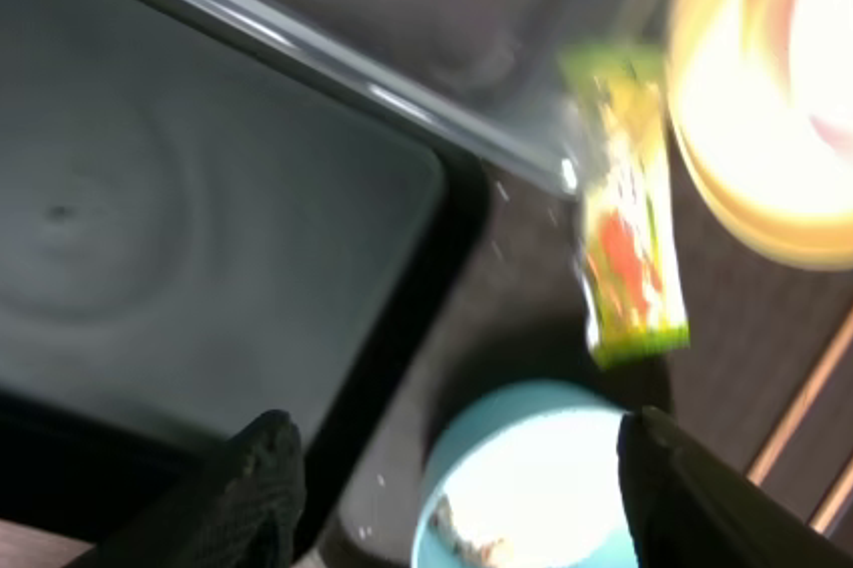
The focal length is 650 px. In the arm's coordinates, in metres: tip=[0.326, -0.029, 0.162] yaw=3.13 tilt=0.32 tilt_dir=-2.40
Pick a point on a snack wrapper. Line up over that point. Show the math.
Snack wrapper: at (639, 326)
Where the gripper would land: (349, 200)
Offset right in the image ≈ 0.123 m
Offset up in the image ≈ -0.059 m
Image right, in the arm's axes = (cos(yaw), sin(yaw)) = (cos(3.13), sin(3.13)) = (-1.000, 0.012)
Image up, in the arm's axes = (-sin(yaw), cos(yaw)) = (-0.012, -1.000)
Move = offset right × image right + offset up × image up = 0.123 × (-1.000, 0.012) + (-0.059) × (-0.012, -1.000) = (-0.122, 0.060) m
Goal = tip + move = (0.326, -0.029) + (-0.122, 0.060) = (0.204, 0.031) m
Length of the move = √((-0.122)² + 0.060²) = 0.136 m
Lined up to begin with (within 0.02 m)? 0.136 ≥ 0.02, so no
